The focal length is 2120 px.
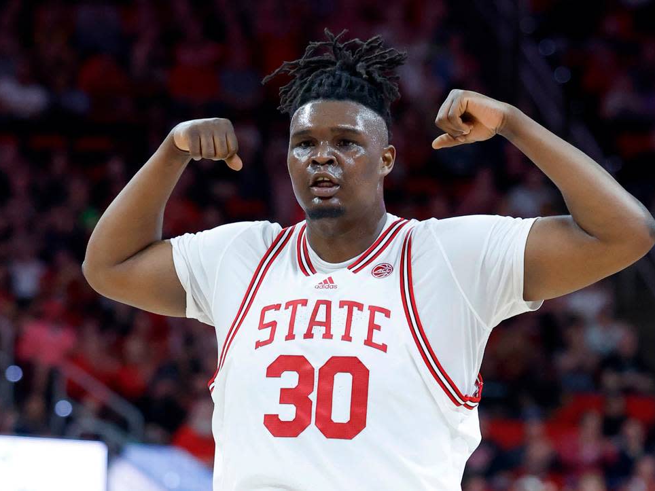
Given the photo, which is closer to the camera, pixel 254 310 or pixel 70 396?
pixel 254 310

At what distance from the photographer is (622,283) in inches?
818

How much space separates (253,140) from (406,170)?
1.59m

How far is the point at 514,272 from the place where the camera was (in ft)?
18.2

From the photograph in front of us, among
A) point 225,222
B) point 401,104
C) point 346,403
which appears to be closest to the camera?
point 346,403

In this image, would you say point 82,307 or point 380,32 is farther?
point 380,32

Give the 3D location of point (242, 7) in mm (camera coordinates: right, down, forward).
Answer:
(-954, -2669, 23787)

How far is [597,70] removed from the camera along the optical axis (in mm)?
23841

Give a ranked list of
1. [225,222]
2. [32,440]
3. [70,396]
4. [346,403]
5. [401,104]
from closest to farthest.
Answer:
[346,403] → [32,440] → [70,396] → [225,222] → [401,104]

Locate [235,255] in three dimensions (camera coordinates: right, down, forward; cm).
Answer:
(-27, 3, 613)

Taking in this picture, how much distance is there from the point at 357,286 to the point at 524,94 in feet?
59.6

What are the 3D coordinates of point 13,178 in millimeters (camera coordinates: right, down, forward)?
(-2780, -589, 18814)

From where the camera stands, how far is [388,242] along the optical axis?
5.99 metres

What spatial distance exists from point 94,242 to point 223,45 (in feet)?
54.7

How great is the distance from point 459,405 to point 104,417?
410 inches

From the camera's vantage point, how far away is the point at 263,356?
5.58 m

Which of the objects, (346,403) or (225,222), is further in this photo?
(225,222)

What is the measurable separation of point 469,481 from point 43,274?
436 cm

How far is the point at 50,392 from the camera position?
50.7 feet

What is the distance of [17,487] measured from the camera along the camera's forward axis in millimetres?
8602

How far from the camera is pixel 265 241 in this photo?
6247 mm

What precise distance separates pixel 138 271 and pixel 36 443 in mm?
2526

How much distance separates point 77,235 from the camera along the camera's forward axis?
18.2 metres
